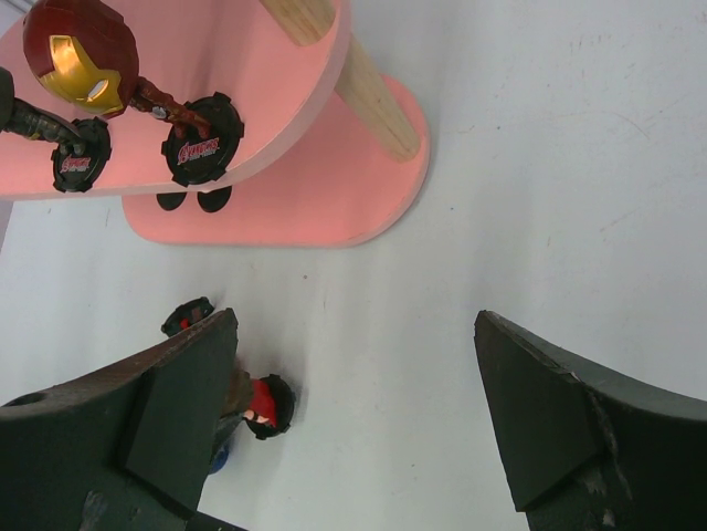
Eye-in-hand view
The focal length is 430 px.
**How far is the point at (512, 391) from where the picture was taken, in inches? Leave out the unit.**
4.4

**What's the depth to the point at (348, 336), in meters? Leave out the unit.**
0.406

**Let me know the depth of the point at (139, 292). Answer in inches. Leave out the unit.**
21.1

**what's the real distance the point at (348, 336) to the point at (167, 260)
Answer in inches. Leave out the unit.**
10.4

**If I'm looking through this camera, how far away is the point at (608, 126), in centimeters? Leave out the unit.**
34.7

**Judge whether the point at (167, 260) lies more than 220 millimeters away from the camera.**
Yes

